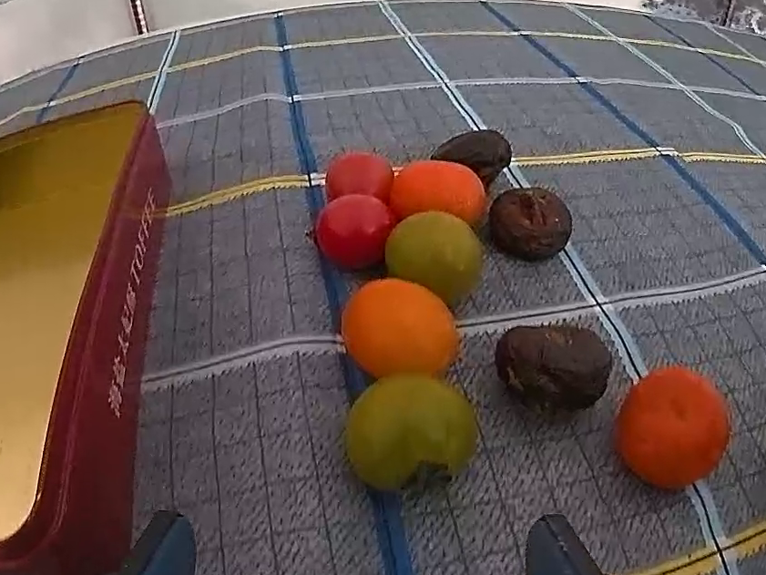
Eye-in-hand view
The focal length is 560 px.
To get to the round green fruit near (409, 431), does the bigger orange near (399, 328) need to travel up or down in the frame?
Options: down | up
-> down
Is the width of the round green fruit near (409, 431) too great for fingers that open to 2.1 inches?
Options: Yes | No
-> No
